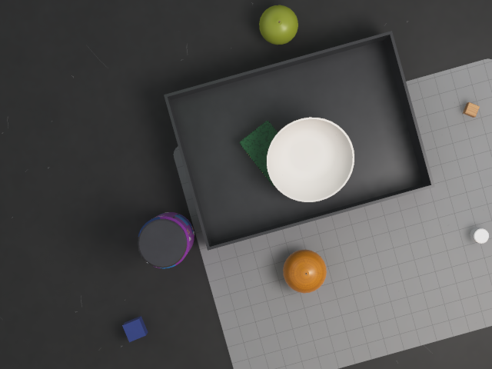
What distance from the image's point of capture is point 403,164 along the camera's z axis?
1.575 m

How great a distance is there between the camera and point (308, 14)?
157.4 centimetres

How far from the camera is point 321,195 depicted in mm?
1532

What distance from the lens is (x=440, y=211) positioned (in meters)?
1.579

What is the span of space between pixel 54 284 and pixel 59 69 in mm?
364

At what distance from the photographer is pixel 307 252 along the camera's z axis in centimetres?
153.3

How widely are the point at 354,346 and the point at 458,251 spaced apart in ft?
0.779

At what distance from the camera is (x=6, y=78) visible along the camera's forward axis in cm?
157.8

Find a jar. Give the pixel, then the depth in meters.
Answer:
(165, 240), 1.430 meters

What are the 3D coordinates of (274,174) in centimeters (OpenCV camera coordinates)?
(4.6, -1.6, 152.0)

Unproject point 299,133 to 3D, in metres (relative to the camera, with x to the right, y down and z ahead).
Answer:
(0.087, -0.084, 1.528)

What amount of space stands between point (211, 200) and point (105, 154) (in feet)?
0.638

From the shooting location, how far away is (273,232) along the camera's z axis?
1.581 meters

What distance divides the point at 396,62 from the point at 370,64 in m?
0.069

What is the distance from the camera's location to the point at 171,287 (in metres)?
1.585

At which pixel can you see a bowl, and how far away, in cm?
(310,159), 154.4 cm

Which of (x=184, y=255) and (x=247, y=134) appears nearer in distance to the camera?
(x=184, y=255)

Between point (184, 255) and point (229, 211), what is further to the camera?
point (229, 211)
